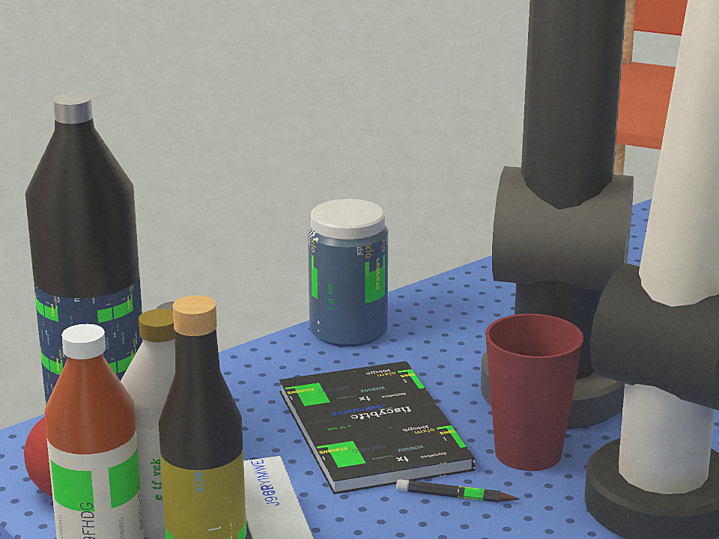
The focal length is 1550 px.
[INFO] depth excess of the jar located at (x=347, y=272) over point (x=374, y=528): 0.25m.
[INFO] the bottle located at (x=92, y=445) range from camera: 1.11m.
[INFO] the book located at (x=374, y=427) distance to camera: 1.36m.
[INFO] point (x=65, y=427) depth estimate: 1.11m.
